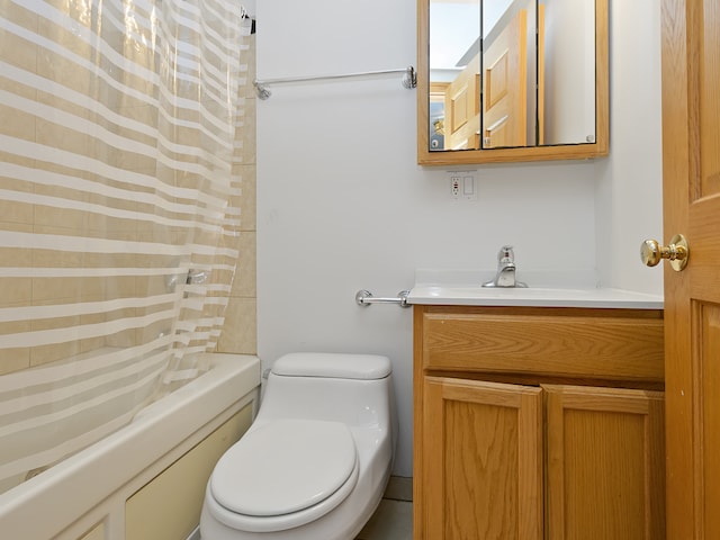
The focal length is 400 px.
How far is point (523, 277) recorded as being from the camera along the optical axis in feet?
4.71

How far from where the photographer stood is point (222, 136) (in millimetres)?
1392

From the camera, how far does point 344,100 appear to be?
5.05 ft

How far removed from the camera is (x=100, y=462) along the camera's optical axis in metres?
0.84

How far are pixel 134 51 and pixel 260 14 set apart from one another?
0.78m

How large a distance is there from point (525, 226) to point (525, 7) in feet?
2.42

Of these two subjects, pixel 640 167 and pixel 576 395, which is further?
pixel 640 167

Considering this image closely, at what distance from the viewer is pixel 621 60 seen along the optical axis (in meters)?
1.21

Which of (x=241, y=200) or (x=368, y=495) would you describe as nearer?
(x=368, y=495)

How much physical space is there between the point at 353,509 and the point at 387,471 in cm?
28

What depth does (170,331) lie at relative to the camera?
3.75 ft

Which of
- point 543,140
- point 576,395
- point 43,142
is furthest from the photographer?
point 543,140

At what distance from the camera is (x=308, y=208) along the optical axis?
61.7 inches

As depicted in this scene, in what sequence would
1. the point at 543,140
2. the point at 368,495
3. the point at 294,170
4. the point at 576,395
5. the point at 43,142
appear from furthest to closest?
the point at 294,170
the point at 543,140
the point at 368,495
the point at 576,395
the point at 43,142

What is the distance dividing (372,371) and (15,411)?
92 cm

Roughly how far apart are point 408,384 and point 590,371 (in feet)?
2.31

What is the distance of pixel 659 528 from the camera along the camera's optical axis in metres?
0.87

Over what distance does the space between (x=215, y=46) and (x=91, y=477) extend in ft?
4.29

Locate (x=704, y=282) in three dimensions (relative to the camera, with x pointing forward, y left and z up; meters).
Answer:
(0.66, -0.57, -0.02)

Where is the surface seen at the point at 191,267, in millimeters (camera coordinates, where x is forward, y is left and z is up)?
(1243, 523, 9)

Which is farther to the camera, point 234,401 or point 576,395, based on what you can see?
point 234,401

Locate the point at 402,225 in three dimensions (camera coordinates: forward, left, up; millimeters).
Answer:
(1506, -159, 167)

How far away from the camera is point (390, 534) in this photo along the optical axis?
1318 mm
